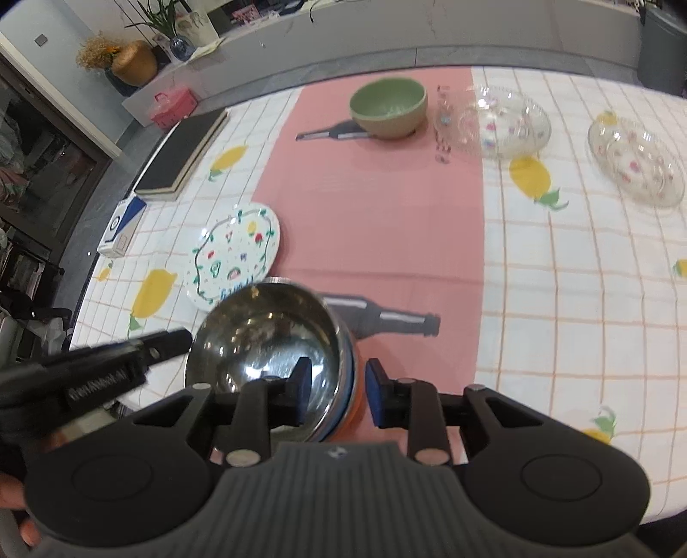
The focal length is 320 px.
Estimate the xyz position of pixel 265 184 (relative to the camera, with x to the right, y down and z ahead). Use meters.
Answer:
(-0.100, -0.143, 0.417)

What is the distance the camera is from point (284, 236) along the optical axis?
1.197 ft

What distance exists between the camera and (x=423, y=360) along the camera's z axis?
259 mm

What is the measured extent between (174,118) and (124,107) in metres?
0.843

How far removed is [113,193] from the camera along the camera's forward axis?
1.633m

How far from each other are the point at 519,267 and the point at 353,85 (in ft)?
1.308

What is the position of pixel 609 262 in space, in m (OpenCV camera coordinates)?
(0.256, -0.026, 0.224)

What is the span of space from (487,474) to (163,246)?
51.0cm

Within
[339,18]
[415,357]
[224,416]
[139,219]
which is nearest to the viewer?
[224,416]

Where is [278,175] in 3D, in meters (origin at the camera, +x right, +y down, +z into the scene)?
(-0.081, -0.156, 0.416)

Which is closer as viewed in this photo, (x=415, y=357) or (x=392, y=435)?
(x=392, y=435)

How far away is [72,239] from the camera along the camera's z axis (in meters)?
1.696

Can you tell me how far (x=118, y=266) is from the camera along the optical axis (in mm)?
492

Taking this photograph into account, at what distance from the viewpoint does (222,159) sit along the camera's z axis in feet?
1.602

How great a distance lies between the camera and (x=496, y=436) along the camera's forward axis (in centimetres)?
6.0

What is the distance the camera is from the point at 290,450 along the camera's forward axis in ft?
0.189

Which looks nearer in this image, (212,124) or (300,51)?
(212,124)

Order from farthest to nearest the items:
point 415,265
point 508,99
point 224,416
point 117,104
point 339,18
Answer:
point 117,104 → point 339,18 → point 508,99 → point 415,265 → point 224,416

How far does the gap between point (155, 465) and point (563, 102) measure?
521 mm

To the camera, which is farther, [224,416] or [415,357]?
[415,357]

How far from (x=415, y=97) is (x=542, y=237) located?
22.9 cm

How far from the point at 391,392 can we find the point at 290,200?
332 millimetres

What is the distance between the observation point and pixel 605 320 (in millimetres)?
209
